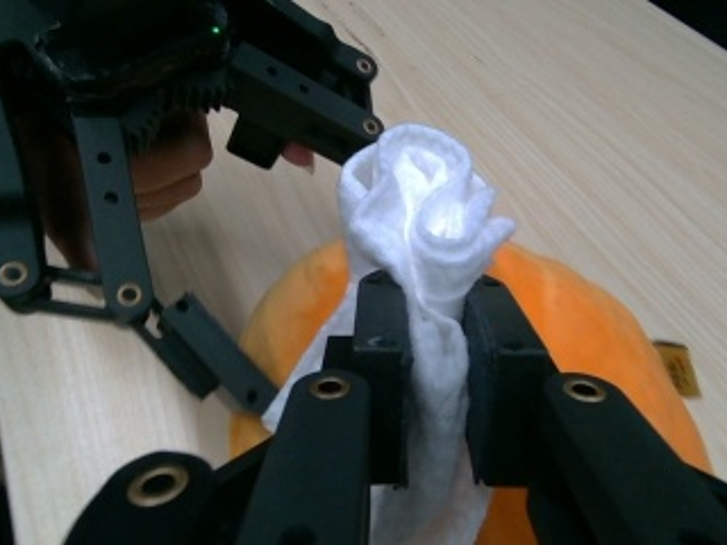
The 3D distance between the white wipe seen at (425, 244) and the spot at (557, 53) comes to 0.393 m.
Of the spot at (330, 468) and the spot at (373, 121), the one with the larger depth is the spot at (373, 121).
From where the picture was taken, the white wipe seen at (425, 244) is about 0.087 m away.
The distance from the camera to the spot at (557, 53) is 0.404 m.
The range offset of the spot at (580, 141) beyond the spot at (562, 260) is 0.066 m.
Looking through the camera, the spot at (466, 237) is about 0.087 m away.
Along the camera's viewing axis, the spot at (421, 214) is 0.090 m out.
